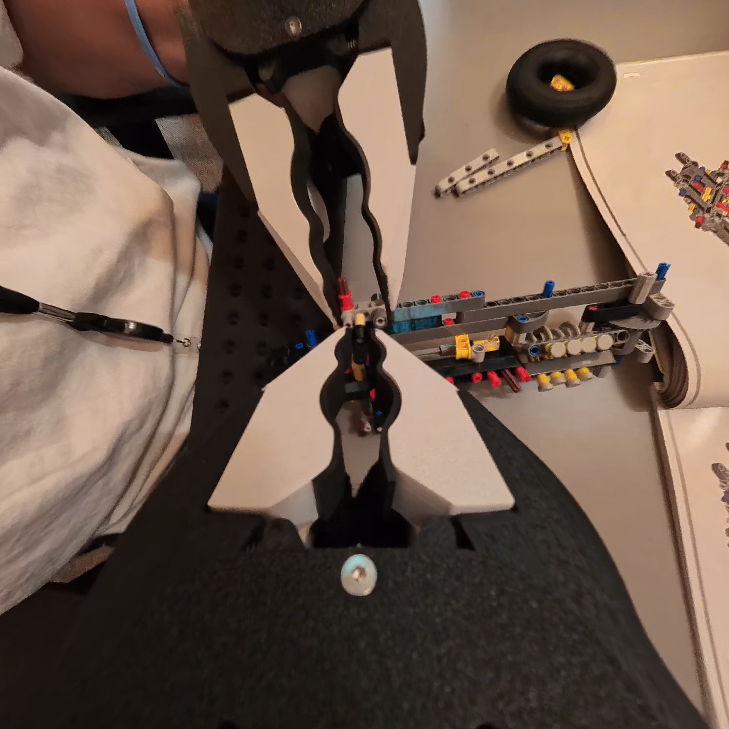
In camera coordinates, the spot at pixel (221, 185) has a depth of 24 centimeters.
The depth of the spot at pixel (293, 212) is 14 centimeters.
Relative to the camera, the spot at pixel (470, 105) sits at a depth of 25 centimeters.
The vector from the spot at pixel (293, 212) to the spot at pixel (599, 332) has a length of 17 centimeters.
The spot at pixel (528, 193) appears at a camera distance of 24 centimeters.
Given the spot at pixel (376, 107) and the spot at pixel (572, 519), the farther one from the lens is the spot at pixel (376, 107).
